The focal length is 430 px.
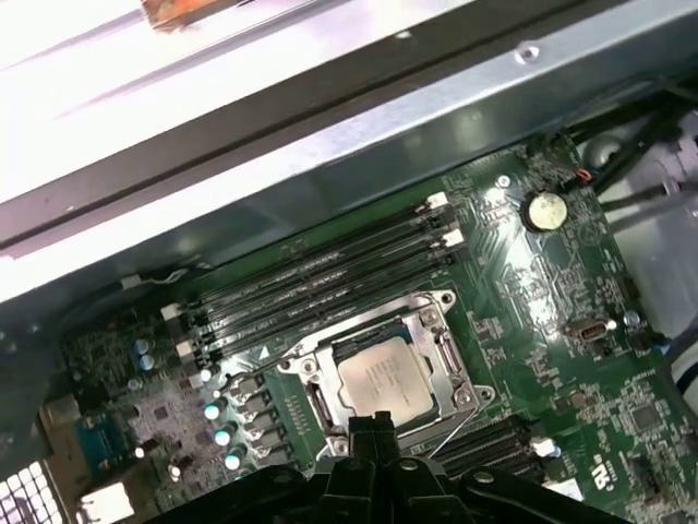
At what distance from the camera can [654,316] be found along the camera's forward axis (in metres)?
0.243

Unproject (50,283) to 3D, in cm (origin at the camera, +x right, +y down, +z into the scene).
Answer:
(-6.2, 0.4, 9.0)

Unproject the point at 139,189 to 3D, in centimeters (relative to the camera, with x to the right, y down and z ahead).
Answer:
(-4.2, -1.5, 8.6)

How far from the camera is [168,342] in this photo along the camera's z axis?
0.779ft

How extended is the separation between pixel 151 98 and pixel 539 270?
0.813 ft

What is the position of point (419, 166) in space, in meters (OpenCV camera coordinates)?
(0.033, -0.046, 0.199)

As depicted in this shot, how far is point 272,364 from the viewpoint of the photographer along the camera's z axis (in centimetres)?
23.5

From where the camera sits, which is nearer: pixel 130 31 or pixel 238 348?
pixel 238 348

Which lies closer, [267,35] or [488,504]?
[488,504]

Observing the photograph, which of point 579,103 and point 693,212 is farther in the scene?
point 693,212

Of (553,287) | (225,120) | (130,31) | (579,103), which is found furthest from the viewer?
(130,31)

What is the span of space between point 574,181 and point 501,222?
0.043 m

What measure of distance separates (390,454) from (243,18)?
25.5 cm

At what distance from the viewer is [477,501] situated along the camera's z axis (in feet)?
0.339

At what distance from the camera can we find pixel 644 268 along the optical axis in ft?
0.801

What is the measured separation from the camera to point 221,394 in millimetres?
236

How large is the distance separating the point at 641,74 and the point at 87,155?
0.990 ft

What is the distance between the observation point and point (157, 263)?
0.611 ft

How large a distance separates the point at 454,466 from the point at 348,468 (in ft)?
0.464

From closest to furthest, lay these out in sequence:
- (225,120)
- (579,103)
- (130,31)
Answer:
(225,120), (579,103), (130,31)

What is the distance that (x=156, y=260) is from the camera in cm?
17.9

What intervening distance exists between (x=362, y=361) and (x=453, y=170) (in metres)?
0.113

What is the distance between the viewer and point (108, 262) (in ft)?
0.302
